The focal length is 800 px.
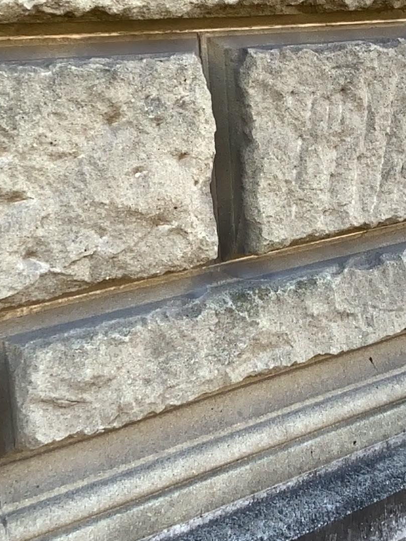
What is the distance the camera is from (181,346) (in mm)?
1616

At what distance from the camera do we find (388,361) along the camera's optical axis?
2020mm

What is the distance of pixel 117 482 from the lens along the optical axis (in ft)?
5.40

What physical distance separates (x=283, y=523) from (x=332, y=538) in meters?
0.13

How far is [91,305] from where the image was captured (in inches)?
62.1

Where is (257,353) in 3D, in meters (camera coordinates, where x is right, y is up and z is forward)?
(0.11, -0.17, 1.73)

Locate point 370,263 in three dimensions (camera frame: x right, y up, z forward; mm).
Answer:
(386, 16, 1869)

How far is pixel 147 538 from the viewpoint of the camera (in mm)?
1703

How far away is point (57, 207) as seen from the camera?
142 centimetres

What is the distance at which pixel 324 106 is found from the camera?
169 centimetres

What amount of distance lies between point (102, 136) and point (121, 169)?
0.24 feet

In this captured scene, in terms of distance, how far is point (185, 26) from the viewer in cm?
159

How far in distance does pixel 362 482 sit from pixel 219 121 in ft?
2.93

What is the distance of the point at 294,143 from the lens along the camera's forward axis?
167 centimetres

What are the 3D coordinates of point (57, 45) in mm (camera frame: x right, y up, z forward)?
(-264, 408, 1422)
